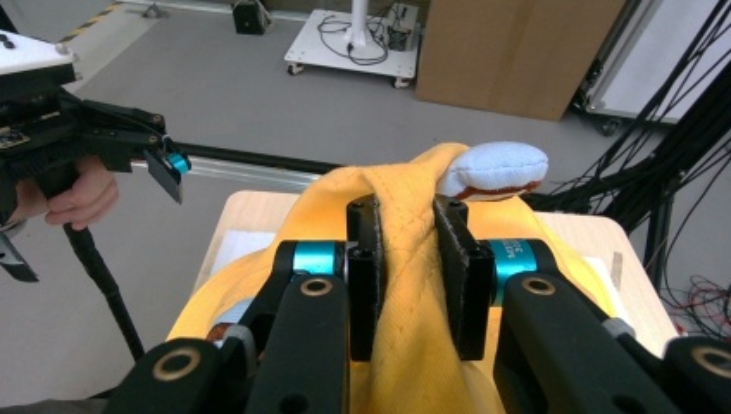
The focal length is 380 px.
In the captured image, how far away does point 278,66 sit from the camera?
2.008 metres

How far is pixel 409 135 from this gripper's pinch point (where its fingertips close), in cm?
161.7

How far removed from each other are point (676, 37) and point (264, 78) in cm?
181.7

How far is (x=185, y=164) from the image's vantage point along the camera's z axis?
27.5 centimetres

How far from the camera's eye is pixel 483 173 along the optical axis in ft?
0.413

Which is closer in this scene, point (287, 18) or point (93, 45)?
point (93, 45)

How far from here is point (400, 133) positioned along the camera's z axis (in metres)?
1.694

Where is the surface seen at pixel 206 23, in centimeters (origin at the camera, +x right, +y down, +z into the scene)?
(-98.9, -113.2, 230.7)

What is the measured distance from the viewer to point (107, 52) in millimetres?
2022

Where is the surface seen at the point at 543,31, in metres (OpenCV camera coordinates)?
(0.742, -0.725, 1.549)

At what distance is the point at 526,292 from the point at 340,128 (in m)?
1.666

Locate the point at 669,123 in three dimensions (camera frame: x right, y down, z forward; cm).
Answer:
(138.7, -37.7, 169.6)

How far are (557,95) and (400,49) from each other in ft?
2.710

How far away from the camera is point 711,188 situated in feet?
5.327

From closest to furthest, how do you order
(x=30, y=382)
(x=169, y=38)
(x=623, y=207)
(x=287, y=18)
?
(x=30, y=382) < (x=623, y=207) < (x=169, y=38) < (x=287, y=18)

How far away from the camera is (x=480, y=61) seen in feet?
5.505

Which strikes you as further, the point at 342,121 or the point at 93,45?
the point at 93,45

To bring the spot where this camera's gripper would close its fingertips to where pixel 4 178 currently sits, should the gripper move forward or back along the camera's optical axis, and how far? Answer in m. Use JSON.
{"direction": "forward", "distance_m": 0.117}

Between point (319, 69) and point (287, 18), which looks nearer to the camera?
point (319, 69)

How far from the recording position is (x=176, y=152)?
11.03 inches

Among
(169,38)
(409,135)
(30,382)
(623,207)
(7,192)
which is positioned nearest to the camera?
(7,192)

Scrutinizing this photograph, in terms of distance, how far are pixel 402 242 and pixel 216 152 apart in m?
1.540

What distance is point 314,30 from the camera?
210.7cm

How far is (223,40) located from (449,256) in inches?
96.36

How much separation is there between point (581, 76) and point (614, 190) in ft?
2.306

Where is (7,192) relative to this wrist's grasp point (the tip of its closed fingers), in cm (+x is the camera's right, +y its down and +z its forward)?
(-22.7, -1.5, 11.5)

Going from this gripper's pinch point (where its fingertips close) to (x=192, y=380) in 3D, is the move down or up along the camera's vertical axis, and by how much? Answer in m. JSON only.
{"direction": "down", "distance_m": 0.017}
